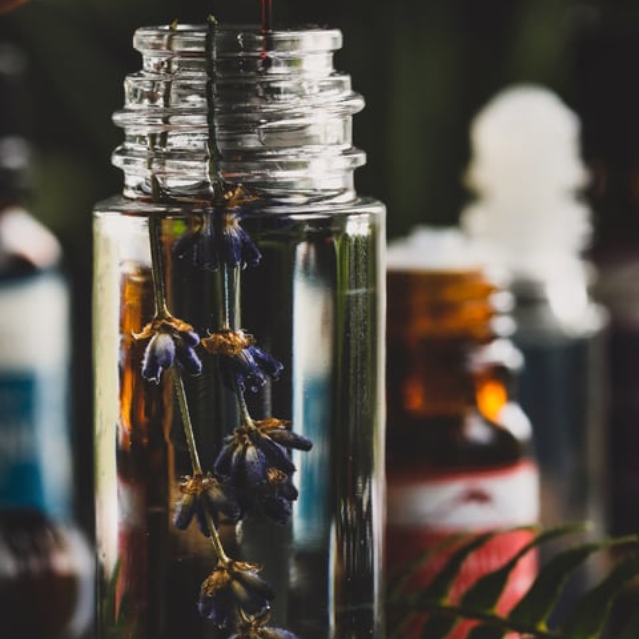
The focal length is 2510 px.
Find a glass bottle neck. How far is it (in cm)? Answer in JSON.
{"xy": [238, 116], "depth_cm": 24.6}
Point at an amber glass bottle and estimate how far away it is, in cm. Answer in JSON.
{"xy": [454, 426], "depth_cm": 29.4}
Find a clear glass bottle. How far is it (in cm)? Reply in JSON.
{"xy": [233, 421], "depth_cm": 24.6}
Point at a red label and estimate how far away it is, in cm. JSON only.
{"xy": [449, 533], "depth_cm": 29.0}
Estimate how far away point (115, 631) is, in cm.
25.4
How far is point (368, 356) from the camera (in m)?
0.253
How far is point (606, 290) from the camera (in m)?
0.324
